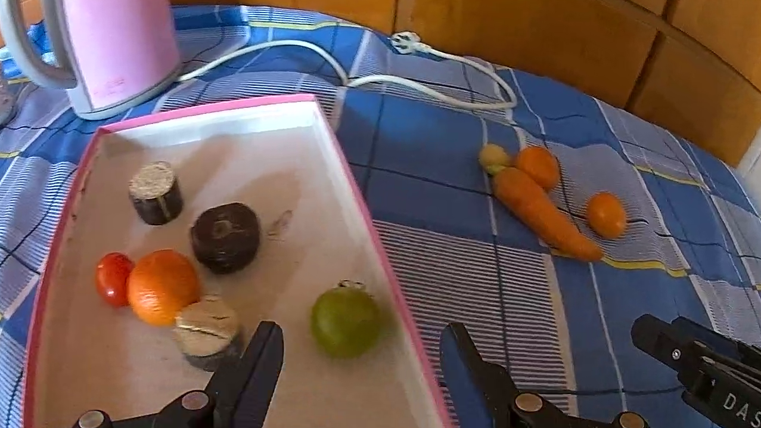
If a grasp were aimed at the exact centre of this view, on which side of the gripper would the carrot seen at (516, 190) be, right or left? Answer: Right.
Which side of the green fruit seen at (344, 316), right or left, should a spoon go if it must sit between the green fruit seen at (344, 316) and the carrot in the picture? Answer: Right.
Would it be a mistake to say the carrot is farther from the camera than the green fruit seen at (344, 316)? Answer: No.
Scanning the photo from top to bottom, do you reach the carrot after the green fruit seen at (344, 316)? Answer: No.
